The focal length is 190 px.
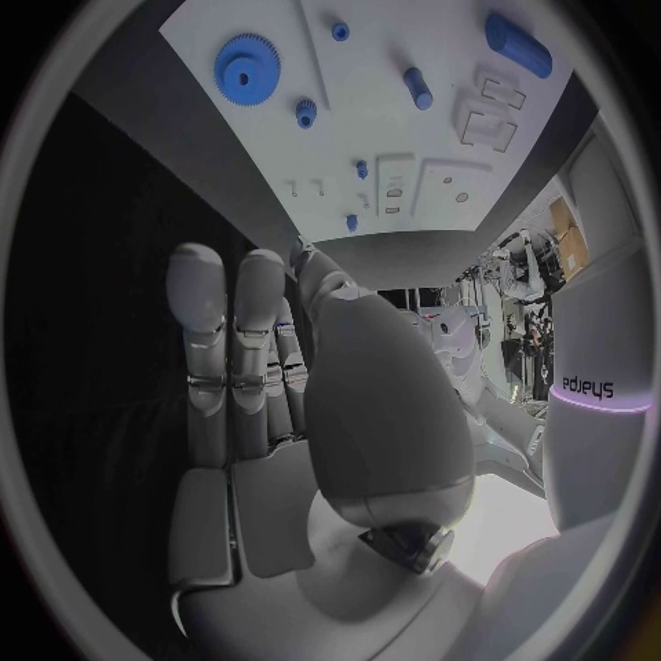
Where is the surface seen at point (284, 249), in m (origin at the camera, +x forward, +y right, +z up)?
(0.431, -0.102, 0.156)

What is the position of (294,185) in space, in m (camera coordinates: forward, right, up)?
(0.244, -0.048, 0.173)

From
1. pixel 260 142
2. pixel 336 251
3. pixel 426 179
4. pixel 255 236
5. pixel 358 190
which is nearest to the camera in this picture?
pixel 260 142

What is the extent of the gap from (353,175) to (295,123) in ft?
0.34

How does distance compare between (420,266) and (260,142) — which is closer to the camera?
(260,142)

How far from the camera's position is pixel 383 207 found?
0.28 meters

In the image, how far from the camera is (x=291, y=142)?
0.585ft

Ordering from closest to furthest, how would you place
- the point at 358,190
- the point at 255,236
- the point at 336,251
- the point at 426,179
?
1. the point at 426,179
2. the point at 358,190
3. the point at 255,236
4. the point at 336,251

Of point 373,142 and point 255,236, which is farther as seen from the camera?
point 255,236

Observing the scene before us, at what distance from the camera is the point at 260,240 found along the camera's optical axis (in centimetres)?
38.0

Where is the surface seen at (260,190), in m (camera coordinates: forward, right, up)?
(0.250, -0.103, 0.175)

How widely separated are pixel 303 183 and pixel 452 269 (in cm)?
51.2

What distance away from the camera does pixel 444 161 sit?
18.4 centimetres

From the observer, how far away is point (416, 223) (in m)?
0.32

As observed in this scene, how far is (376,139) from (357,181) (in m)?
0.07

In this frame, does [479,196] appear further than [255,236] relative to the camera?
No

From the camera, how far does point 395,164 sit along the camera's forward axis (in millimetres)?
199

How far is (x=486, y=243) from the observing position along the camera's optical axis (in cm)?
34.4

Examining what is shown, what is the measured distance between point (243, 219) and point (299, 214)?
0.11 metres

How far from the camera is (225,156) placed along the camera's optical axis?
0.18 meters

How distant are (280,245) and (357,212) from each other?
7.56 inches

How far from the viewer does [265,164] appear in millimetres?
203

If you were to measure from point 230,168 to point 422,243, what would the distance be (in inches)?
16.16
